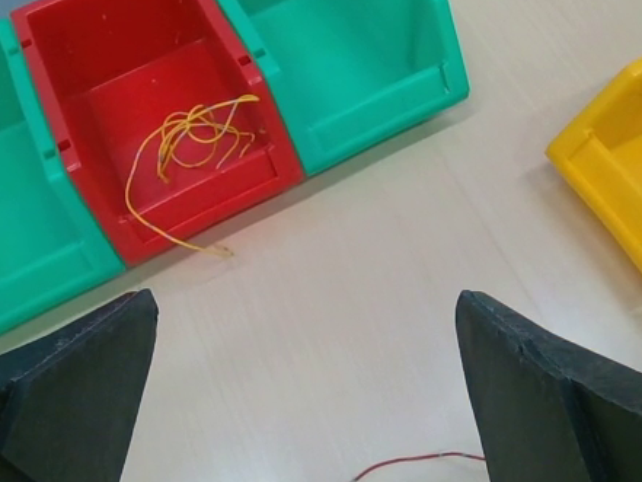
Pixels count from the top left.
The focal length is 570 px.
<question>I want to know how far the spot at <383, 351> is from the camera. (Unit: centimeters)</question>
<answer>32.7 cm</answer>
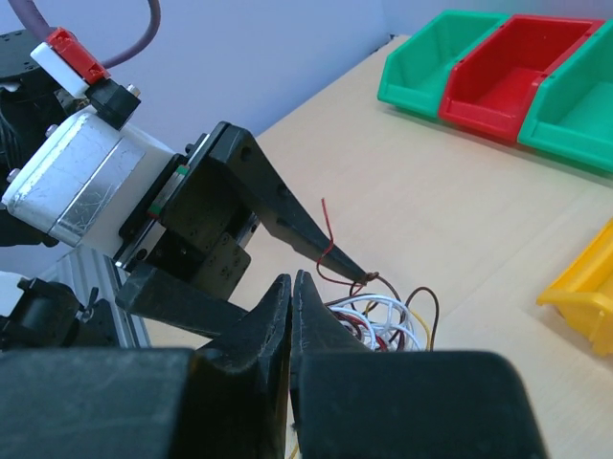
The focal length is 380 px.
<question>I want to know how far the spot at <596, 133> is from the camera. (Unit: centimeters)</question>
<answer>45.2 cm</answer>
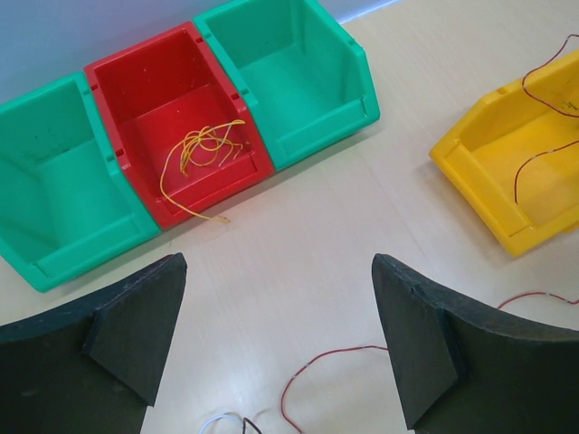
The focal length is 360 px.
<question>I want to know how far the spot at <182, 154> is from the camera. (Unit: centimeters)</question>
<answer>38.5 cm</answer>
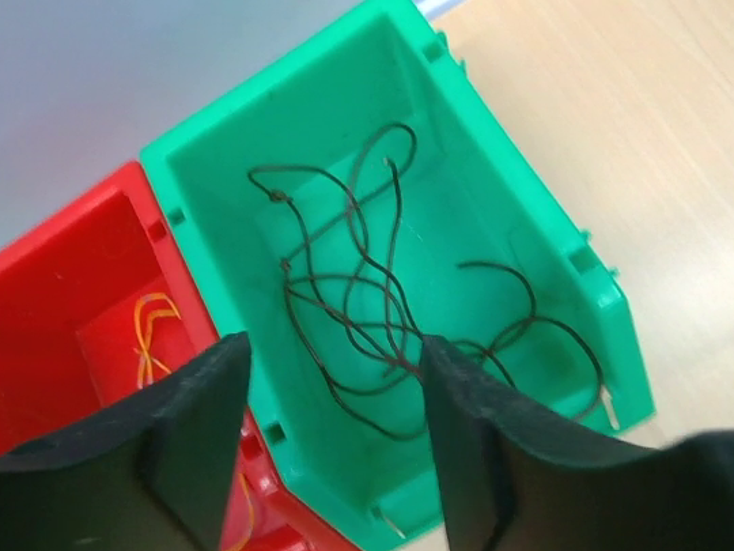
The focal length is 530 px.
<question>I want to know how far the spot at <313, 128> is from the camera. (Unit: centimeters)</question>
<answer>23.2 cm</answer>
